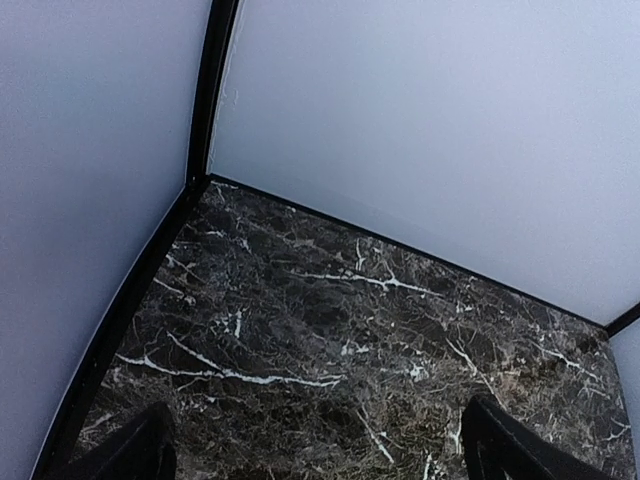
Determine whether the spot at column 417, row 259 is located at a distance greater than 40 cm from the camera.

yes

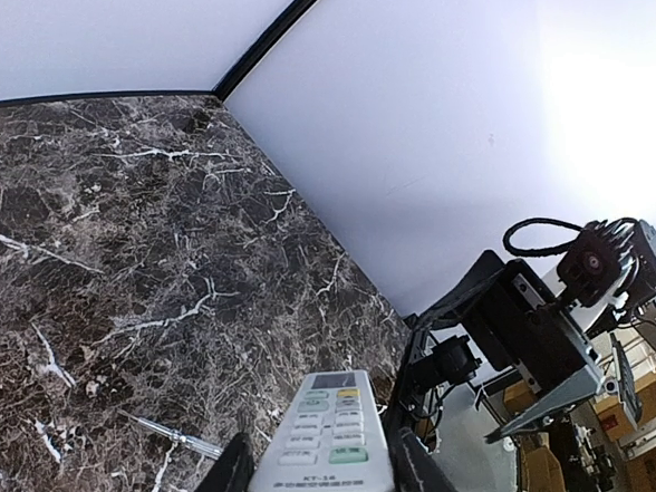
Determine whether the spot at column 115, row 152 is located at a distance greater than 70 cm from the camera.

no

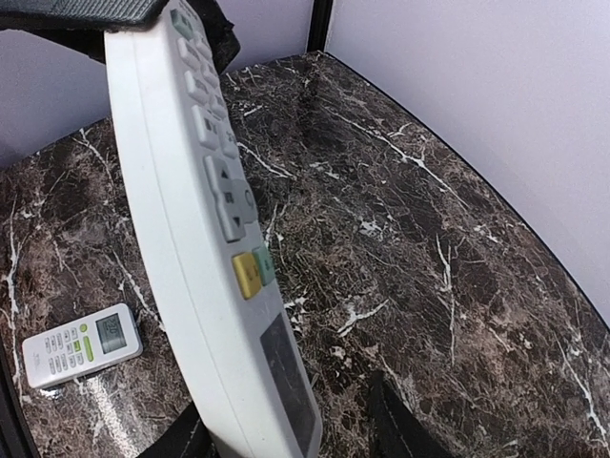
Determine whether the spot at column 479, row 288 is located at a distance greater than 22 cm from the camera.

yes

